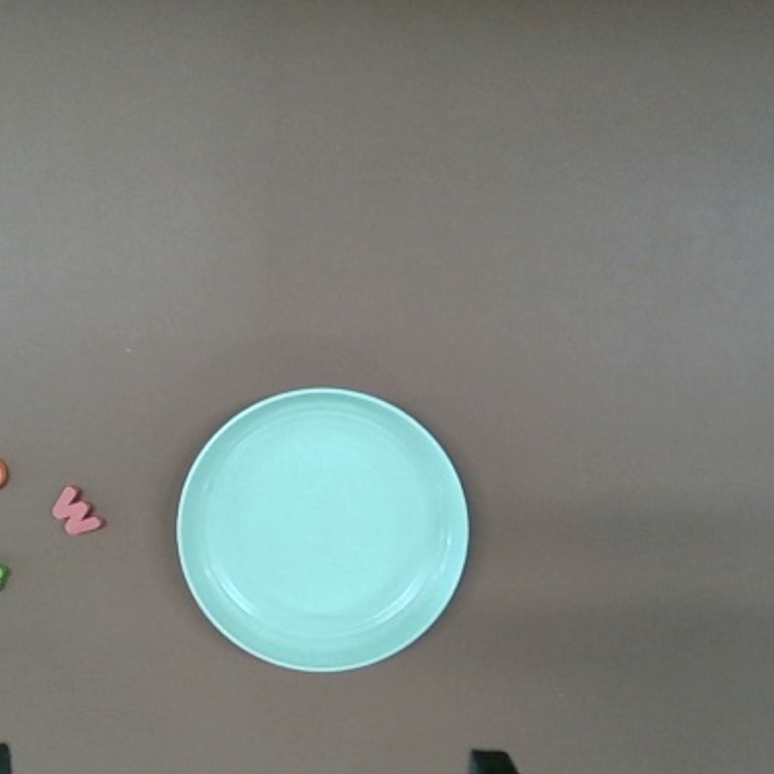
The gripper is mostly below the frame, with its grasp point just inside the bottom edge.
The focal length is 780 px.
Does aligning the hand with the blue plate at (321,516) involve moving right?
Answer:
yes
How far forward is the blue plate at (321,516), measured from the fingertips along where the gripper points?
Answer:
39 centimeters
